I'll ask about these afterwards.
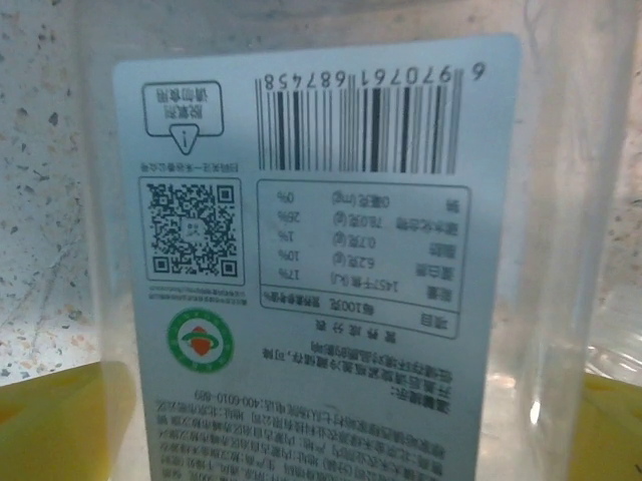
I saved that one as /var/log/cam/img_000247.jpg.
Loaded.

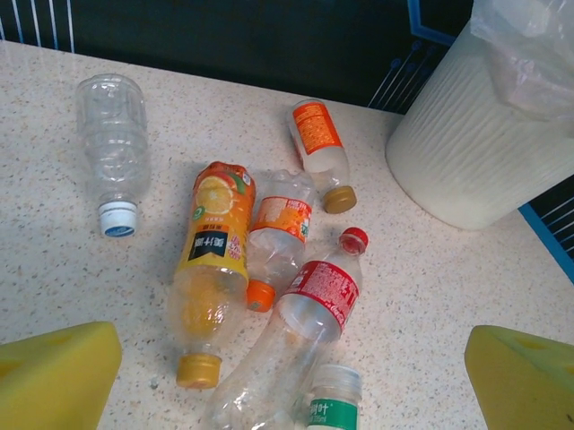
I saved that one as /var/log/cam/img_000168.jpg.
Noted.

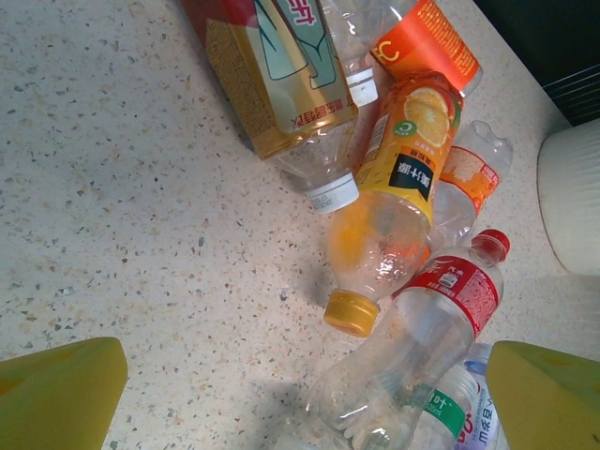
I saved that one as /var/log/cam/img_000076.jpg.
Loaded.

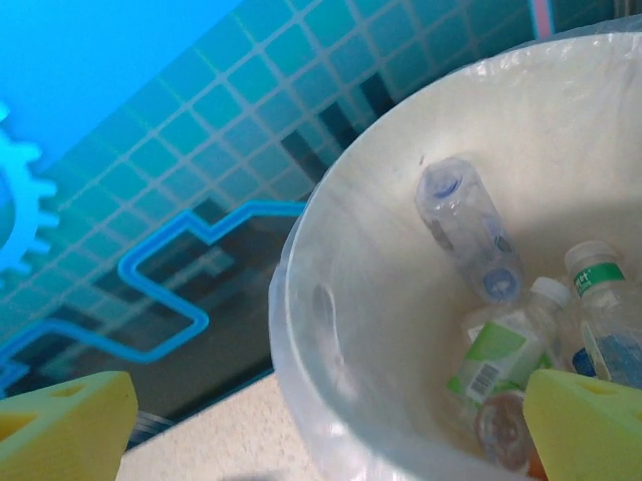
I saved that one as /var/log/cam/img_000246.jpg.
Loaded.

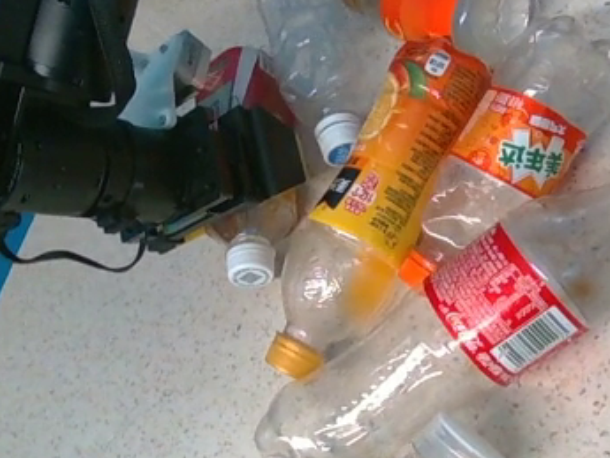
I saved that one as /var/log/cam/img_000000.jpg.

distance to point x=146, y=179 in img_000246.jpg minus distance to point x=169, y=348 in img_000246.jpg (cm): -17
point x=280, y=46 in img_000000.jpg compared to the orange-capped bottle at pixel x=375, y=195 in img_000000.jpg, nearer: orange-capped bottle at pixel x=375, y=195 in img_000000.jpg
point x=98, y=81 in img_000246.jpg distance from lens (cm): 29
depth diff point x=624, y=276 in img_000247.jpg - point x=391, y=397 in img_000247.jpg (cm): 4
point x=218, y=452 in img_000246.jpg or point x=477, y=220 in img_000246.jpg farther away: point x=218, y=452 in img_000246.jpg
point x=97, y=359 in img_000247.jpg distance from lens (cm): 12
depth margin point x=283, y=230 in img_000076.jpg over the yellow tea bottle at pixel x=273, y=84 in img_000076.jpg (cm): 6
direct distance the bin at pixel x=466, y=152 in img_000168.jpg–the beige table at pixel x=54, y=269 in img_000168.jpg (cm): 46
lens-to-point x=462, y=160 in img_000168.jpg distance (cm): 45
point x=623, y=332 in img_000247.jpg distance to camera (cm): 13
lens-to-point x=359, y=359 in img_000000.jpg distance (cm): 34
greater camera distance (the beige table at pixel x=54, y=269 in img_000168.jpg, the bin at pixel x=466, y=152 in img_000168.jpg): bin
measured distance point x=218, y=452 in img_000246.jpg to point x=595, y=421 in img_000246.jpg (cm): 61
